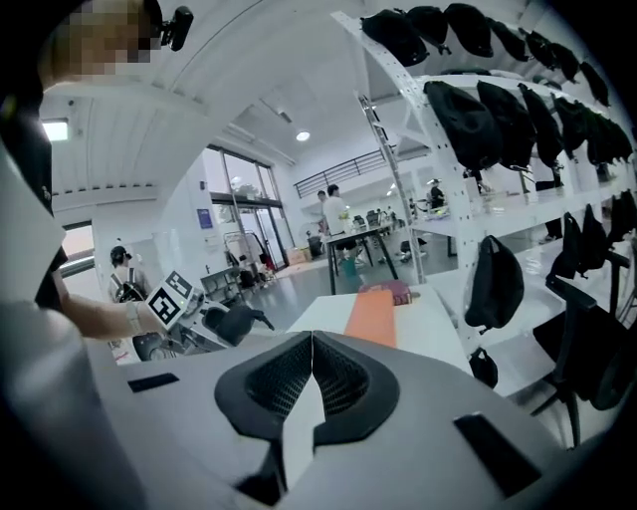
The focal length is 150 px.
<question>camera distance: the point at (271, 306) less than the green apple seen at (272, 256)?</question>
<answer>I can't tell, because I don't see any green apple.</answer>
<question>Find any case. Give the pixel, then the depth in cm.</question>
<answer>(400, 293), 52 cm</answer>
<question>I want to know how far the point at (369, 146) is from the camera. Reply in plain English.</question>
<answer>About 462 cm from the camera.</answer>
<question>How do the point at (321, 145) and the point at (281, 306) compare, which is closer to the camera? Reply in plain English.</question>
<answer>The point at (281, 306).</answer>
